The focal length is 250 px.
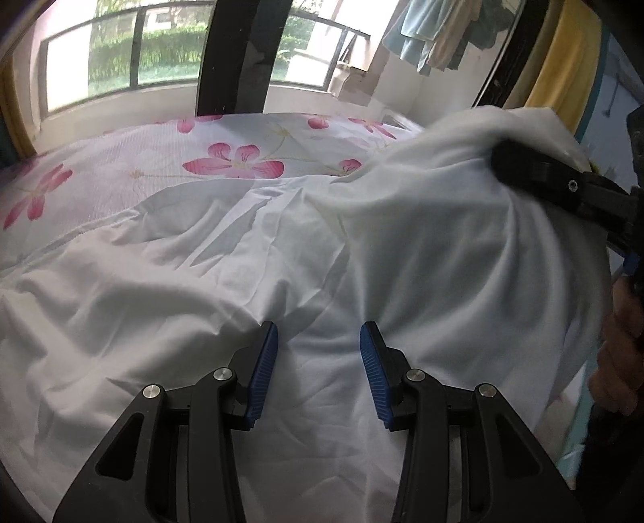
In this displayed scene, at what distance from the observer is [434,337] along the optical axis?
0.10 m

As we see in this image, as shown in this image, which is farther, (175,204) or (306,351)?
(175,204)

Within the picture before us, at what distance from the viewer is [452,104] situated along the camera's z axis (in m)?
1.49

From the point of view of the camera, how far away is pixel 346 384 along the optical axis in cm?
11.7

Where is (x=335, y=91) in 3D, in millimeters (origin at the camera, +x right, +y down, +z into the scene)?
(129, -1358, 1617)

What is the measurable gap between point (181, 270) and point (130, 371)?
7.0 centimetres

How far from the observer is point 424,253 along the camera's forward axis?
0.11 m

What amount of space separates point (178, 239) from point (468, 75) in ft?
7.11

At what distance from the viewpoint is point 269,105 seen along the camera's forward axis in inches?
60.06

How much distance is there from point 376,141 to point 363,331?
0.36m

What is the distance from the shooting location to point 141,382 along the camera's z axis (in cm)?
8.2

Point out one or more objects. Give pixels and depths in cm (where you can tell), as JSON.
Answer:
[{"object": "large white garment", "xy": [241, 262], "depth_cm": 14.4}, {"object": "dark upright post", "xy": [238, 56]}, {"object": "yellow curtain", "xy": [552, 60]}]

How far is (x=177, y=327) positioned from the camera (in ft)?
0.32

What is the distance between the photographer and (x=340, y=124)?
1.244 feet

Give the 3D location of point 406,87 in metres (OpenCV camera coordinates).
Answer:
(0.759, -1.537, 1.668)

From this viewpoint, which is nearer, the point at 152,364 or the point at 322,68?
the point at 152,364

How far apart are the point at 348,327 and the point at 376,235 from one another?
0.05 m

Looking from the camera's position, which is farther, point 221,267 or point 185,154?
point 185,154
